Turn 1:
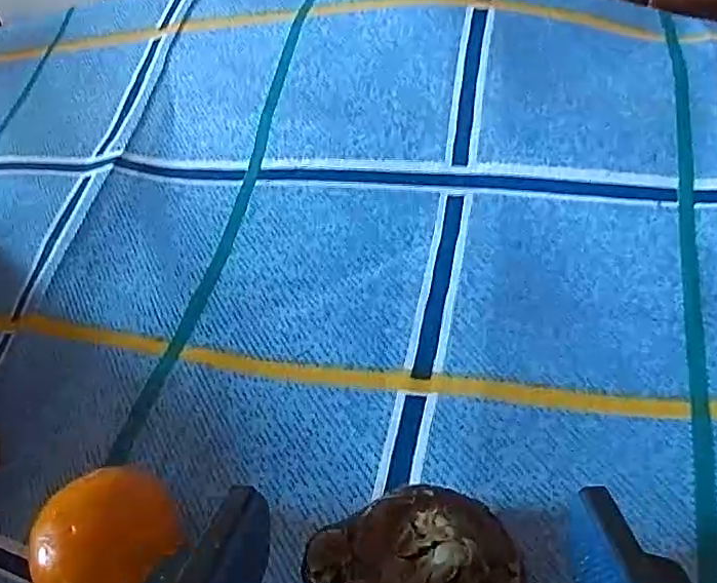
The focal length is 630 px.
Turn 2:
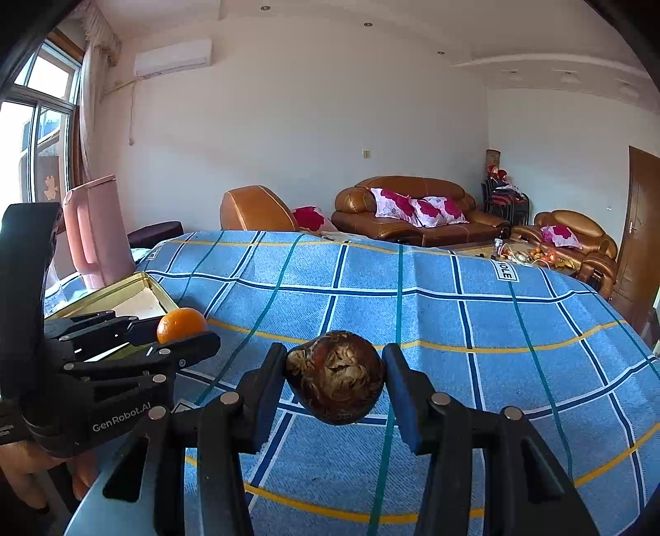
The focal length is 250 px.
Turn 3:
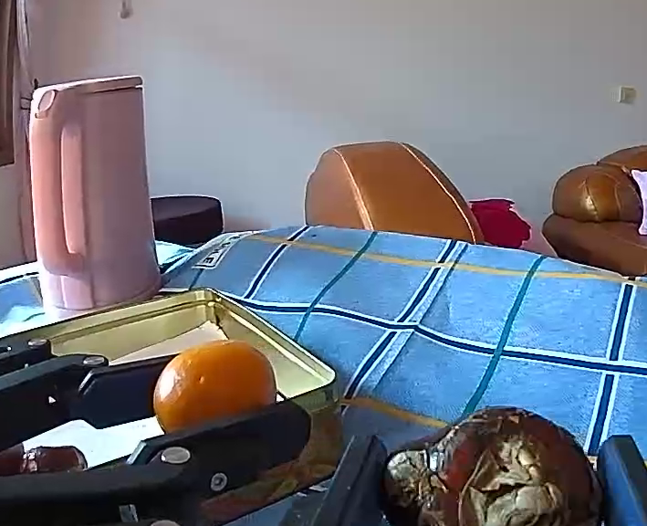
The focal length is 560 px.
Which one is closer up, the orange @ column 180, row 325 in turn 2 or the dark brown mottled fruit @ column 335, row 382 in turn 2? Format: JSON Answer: {"answer": "dark brown mottled fruit"}
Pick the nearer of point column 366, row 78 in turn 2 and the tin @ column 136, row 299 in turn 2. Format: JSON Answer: {"answer": "tin @ column 136, row 299 in turn 2"}
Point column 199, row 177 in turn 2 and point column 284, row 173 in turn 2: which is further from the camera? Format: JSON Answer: {"answer": "point column 284, row 173 in turn 2"}
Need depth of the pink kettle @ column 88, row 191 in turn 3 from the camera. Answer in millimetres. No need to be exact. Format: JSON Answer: {"answer_mm": 498}
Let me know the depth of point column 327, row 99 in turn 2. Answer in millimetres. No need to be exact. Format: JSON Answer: {"answer_mm": 2175}
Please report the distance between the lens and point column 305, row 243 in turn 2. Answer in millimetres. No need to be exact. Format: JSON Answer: {"answer_mm": 366}
